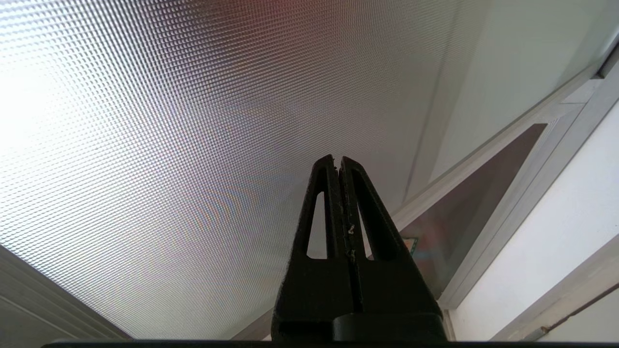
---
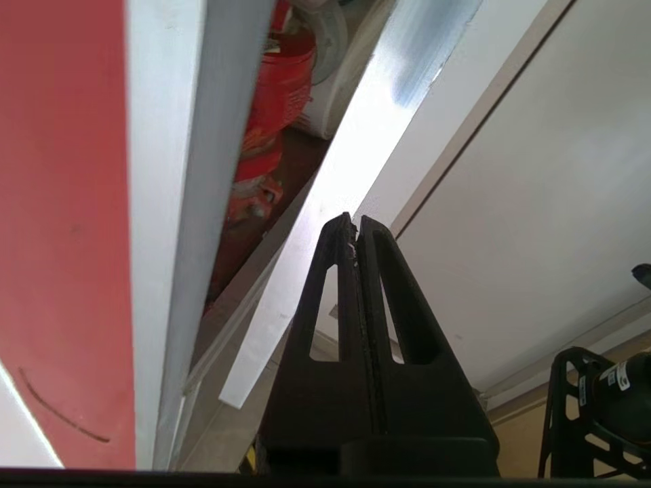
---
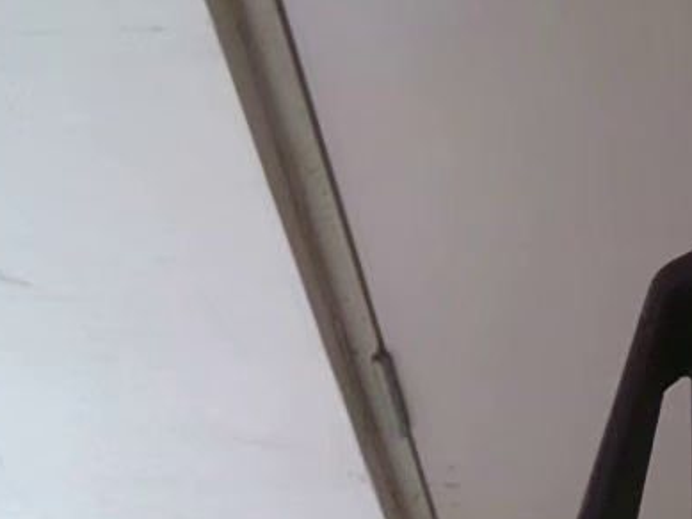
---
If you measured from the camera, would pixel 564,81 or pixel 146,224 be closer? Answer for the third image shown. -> pixel 564,81
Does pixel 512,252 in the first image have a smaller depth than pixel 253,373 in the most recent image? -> yes
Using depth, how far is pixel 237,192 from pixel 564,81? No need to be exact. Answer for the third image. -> roughly 24cm
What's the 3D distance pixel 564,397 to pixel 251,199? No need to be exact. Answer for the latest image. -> roughly 32cm
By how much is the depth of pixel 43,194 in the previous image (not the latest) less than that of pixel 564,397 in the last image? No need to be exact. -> 77cm
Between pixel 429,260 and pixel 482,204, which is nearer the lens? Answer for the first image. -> pixel 482,204
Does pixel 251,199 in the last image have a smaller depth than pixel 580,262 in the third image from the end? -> no
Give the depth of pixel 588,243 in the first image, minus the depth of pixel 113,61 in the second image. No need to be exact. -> 35cm
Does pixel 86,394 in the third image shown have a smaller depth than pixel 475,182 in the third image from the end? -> no
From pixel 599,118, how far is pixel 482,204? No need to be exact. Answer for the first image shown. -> roughly 22cm
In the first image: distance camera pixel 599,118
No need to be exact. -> roughly 45cm
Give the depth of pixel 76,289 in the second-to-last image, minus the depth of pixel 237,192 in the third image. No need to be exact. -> -58cm
